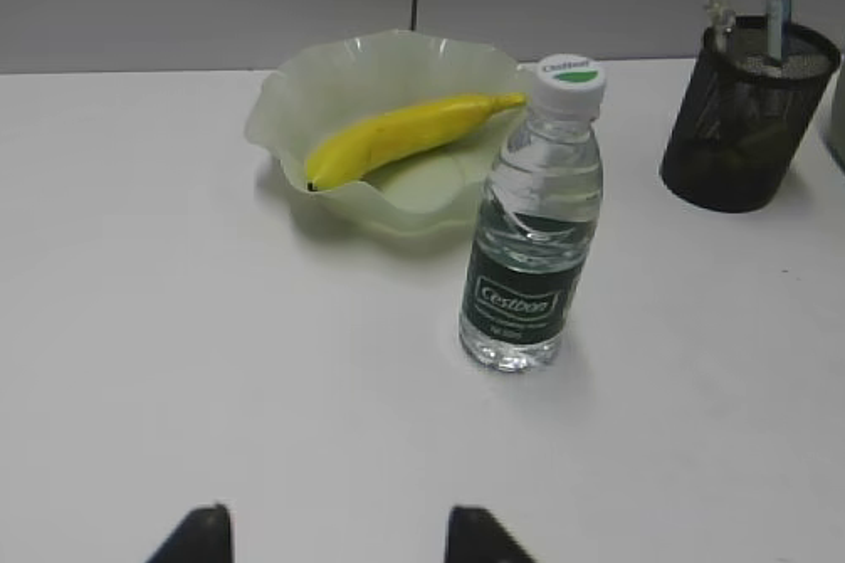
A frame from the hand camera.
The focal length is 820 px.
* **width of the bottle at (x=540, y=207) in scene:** 53 mm.
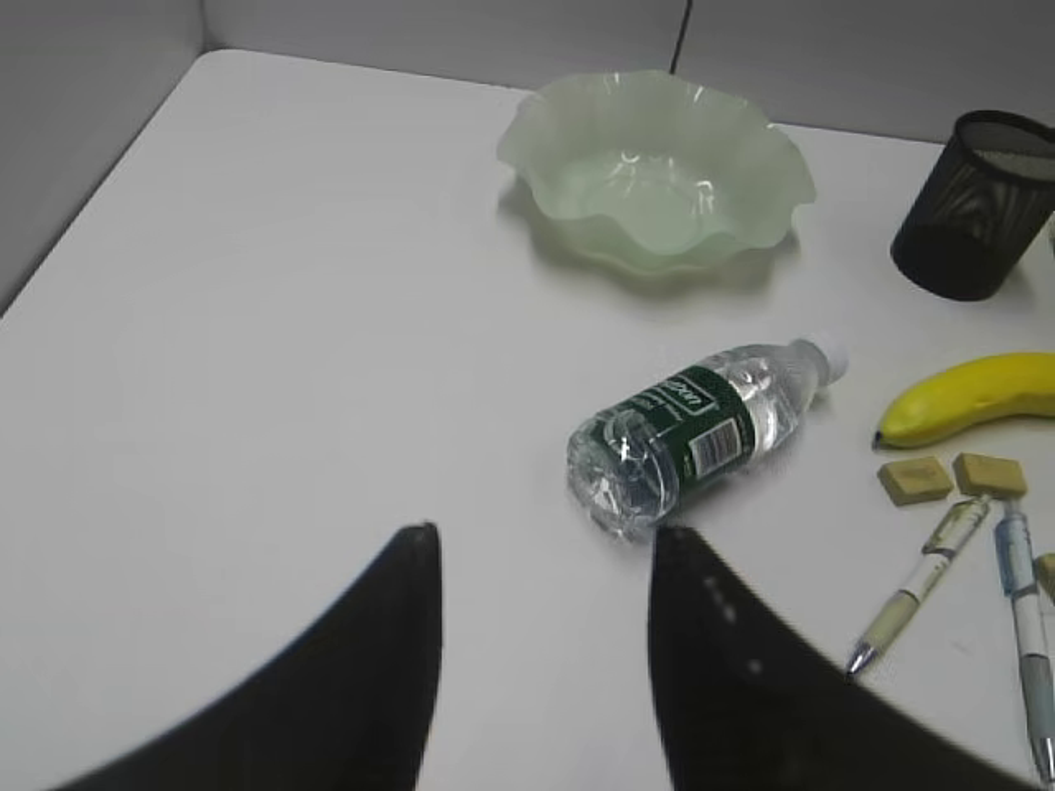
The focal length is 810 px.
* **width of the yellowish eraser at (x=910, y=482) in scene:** 24 mm.
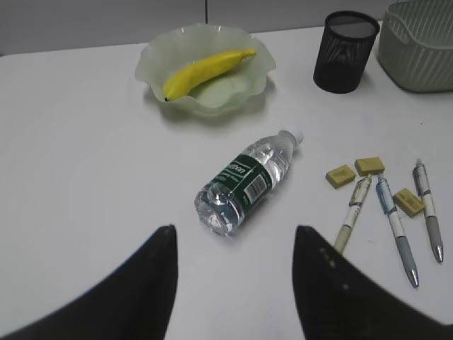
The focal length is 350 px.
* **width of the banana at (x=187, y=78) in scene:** 32 mm.
